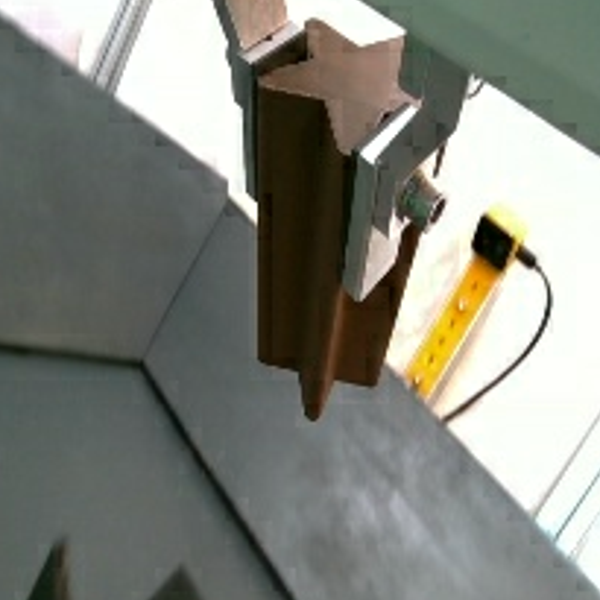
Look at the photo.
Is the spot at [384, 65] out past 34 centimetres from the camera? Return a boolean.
False
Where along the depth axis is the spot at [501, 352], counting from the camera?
54.1 centimetres.
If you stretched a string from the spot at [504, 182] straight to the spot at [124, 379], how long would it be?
46.7 centimetres.
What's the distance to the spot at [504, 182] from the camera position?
56.2 centimetres.
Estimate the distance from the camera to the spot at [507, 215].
49.1 centimetres.
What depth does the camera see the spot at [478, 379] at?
54.8 centimetres.
